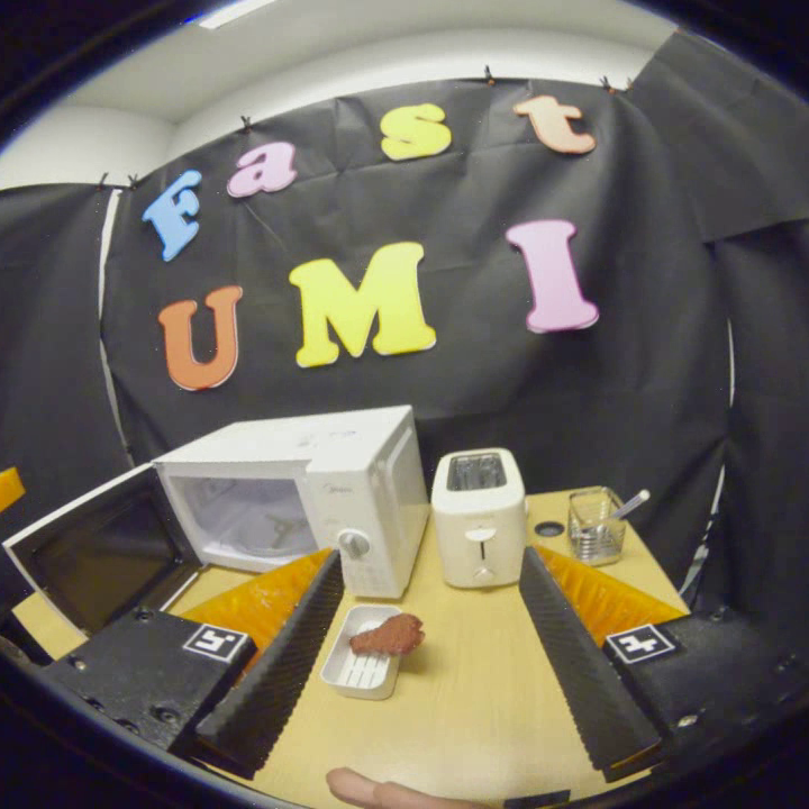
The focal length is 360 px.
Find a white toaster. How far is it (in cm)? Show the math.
Position in the image: (480, 503)
Edge pixels: (434, 521), (526, 514)
Apparent span = √((526 - 434)² + (521 - 514)²) = 92 px
Actual span ≈ 12.2 cm
Distance from the camera = focal length · actual span / apparent span = 360 · 12.2 / 92 = 47.7 cm
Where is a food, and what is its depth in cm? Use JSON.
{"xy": [396, 638], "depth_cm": 30.8}
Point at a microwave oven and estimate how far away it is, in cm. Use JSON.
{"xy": [296, 473], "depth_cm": 44.6}
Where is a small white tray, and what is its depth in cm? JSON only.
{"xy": [360, 675], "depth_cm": 29.9}
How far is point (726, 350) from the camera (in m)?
0.68
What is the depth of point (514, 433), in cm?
83.2
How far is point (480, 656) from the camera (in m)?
0.33
